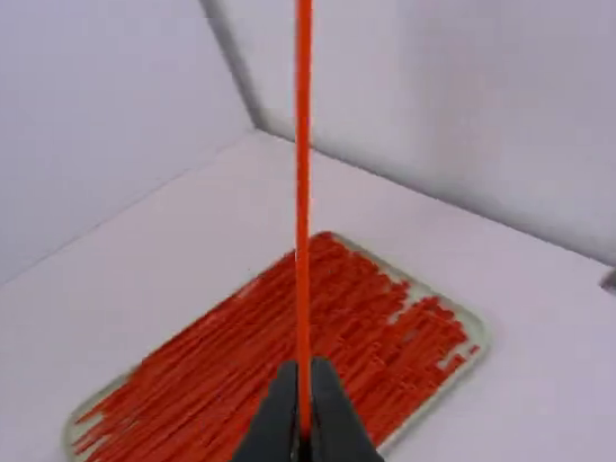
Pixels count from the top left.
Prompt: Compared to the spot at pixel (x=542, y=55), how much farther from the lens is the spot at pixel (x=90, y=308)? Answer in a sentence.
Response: The depth of the spot at pixel (x=90, y=308) exceeds that of the spot at pixel (x=542, y=55) by 9.4 in.

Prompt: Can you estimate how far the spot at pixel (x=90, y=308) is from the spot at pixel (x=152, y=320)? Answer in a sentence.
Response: The direct distance between the spot at pixel (x=152, y=320) and the spot at pixel (x=90, y=308) works out to 5.0 in.

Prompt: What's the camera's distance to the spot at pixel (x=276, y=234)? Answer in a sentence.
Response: Seen from the camera, the spot at pixel (x=276, y=234) lies at a depth of 24.2 in.

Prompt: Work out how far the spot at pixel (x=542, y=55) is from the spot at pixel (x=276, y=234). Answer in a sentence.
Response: The spot at pixel (x=542, y=55) and the spot at pixel (x=276, y=234) sit about 14.8 in from each other.

